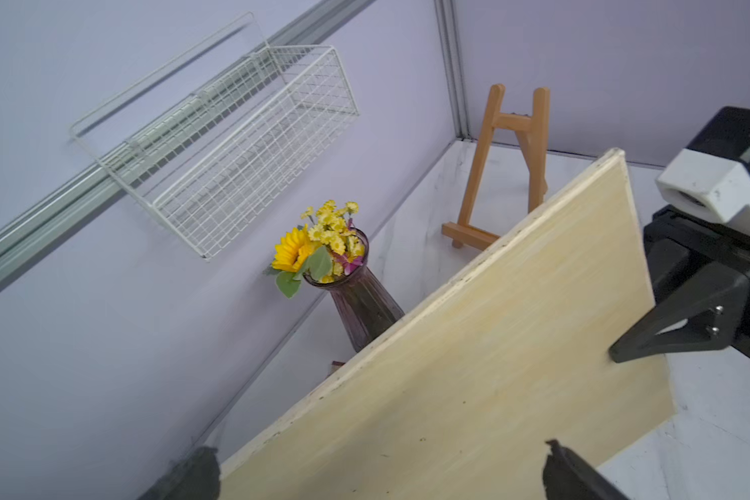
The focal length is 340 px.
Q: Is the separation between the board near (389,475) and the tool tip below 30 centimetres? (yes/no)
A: yes
